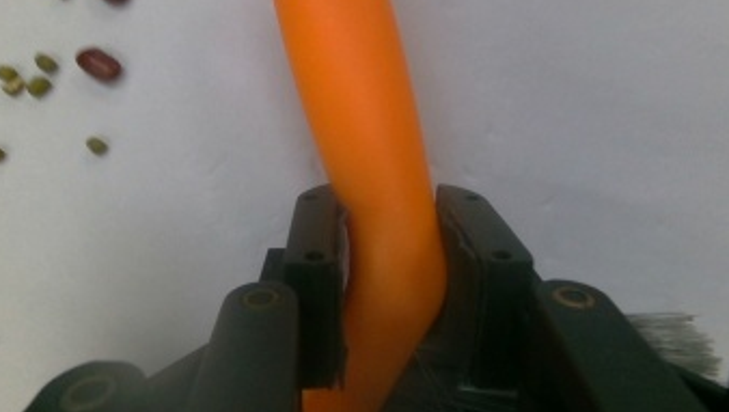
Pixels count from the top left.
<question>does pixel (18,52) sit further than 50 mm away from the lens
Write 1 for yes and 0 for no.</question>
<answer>1</answer>
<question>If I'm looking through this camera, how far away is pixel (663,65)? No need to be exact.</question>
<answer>I'd estimate 120 mm.</answer>
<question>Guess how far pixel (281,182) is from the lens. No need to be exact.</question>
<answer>Roughly 117 mm from the viewpoint.</answer>
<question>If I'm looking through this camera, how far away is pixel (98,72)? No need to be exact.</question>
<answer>Somewhere near 121 mm.</answer>
